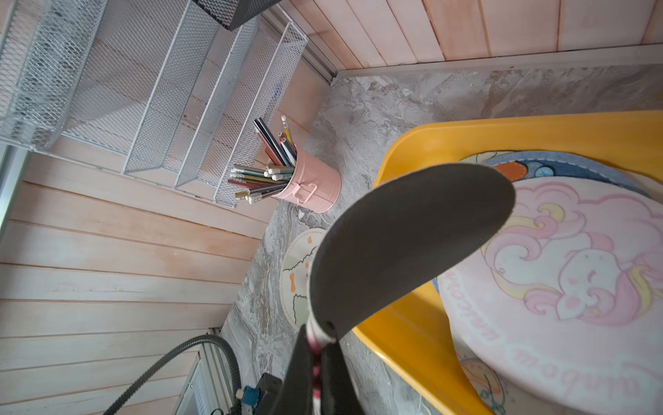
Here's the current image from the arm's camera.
Depth reading at pixel (70, 40)? A rough figure will do.
30 centimetres

I'm trying to figure out if pixel (276, 294) or pixel (468, 53) is closer to the camera. Which?
Pixel (468, 53)

distance from camera to pixel (496, 154)? A rough figure will do.
26 centimetres

